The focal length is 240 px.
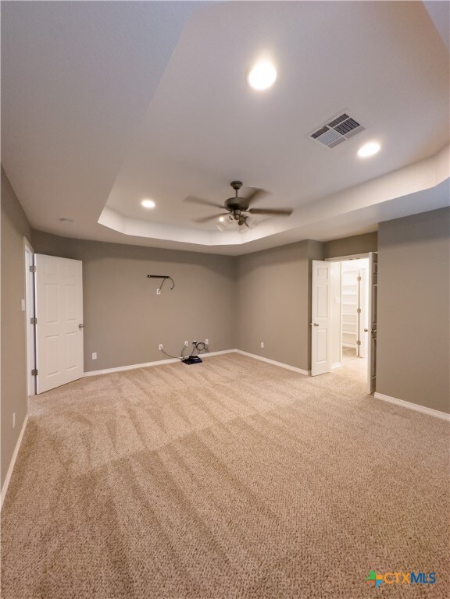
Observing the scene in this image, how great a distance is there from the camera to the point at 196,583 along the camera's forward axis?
1274 millimetres

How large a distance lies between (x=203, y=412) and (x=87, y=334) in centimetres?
281

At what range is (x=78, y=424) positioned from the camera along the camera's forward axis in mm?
2824

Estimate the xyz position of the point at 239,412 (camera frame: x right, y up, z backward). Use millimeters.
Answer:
(186, -1465, -3117)

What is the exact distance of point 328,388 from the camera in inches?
157

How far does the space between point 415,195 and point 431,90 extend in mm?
1168

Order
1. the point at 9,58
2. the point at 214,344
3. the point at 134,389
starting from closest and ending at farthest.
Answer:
the point at 9,58 → the point at 134,389 → the point at 214,344

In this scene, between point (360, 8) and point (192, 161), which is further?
point (192, 161)

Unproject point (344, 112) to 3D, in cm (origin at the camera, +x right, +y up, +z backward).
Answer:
(88, 137, -177)

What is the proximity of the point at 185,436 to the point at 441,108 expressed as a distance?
3588 mm

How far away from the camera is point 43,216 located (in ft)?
10.5

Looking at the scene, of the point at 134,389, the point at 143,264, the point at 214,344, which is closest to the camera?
the point at 134,389

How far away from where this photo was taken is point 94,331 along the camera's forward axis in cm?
460

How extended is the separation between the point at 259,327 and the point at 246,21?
499 centimetres

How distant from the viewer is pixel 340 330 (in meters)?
5.18

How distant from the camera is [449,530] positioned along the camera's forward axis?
1569 mm

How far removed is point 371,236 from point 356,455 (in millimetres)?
3323

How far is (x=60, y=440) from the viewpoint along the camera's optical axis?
8.29 ft

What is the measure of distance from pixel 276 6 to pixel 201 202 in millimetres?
1972

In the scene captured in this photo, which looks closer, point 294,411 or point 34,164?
point 34,164

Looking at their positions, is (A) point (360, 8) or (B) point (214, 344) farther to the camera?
(B) point (214, 344)

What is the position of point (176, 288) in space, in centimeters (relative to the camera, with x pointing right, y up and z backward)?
(-110, 24, -554)

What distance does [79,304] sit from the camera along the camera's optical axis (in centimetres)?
430
